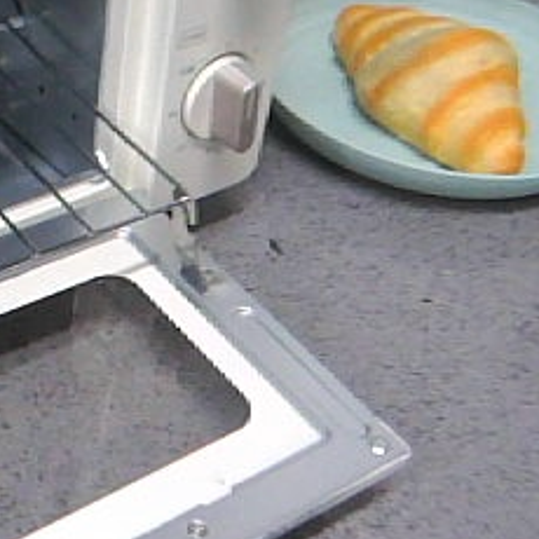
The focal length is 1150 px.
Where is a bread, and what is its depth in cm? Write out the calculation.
Location: (437, 78)
Edges: (346, 66), (521, 110)
Apparent size = √((521 - 346)² + (110 - 66)²) = 180 px
Physical size ≈ 9.5 cm
Depth = focal length · physical size / apparent size = 1150 · 9.5 / 180 = 60.7 cm
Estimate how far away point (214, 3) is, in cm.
42.2
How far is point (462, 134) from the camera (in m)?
0.56
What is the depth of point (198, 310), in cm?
43.0
